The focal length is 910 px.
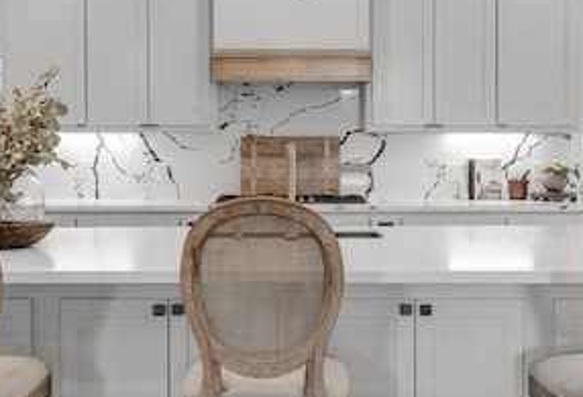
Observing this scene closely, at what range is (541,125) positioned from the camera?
16.8ft

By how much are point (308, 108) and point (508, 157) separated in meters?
1.22

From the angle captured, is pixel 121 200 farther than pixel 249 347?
Yes

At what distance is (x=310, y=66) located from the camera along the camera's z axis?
16.0 feet

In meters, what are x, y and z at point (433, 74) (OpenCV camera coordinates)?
(0.78, -0.69, 5.06)

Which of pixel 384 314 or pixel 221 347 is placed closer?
pixel 221 347

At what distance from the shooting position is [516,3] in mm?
5051

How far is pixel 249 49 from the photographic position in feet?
15.9

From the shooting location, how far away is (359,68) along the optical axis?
16.1 ft

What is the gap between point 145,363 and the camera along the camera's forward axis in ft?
9.12

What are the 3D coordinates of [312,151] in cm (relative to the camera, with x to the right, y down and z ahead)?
(12, -28, 530)

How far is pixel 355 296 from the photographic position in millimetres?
2814

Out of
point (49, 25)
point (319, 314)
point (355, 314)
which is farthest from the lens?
point (49, 25)

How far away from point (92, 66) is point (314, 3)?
1.26 metres

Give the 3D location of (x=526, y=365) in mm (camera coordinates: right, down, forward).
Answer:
(699, 493, 2872)

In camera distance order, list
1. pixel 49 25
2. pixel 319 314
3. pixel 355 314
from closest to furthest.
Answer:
pixel 319 314 < pixel 355 314 < pixel 49 25

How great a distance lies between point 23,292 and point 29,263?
0.18m

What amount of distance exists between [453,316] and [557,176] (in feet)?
8.89

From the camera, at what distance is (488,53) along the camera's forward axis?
5069mm

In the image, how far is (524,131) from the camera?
5139 millimetres

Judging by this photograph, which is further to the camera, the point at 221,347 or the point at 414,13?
the point at 414,13

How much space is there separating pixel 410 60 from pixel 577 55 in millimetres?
925

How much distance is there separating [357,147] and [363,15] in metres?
0.85
